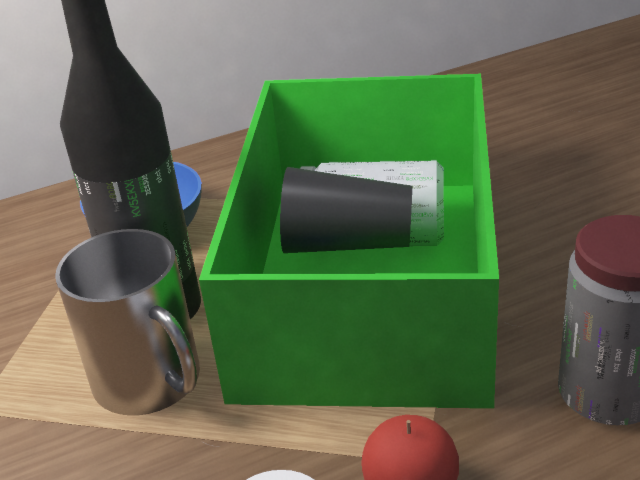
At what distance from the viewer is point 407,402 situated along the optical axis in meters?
0.672

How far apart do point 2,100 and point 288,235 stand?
53.6cm

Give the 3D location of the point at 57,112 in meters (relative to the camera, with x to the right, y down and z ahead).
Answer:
(-0.324, -0.157, 1.135)

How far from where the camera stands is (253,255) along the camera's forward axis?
2.542 feet

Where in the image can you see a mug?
[131,323]

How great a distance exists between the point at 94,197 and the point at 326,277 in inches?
7.80

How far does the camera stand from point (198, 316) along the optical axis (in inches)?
30.67

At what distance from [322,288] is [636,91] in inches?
23.00

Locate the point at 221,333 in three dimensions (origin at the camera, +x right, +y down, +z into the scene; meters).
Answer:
(-0.070, 0.066, 0.650)

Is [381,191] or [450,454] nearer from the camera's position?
[450,454]

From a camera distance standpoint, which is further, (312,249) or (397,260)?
(397,260)

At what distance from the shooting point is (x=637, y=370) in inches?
23.88

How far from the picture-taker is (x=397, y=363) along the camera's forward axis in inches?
25.58

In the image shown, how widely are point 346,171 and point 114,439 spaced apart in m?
0.297

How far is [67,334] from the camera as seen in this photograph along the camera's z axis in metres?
0.774

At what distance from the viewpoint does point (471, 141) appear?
2.863 feet

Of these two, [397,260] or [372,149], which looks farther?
[372,149]

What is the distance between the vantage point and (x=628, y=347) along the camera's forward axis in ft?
1.950
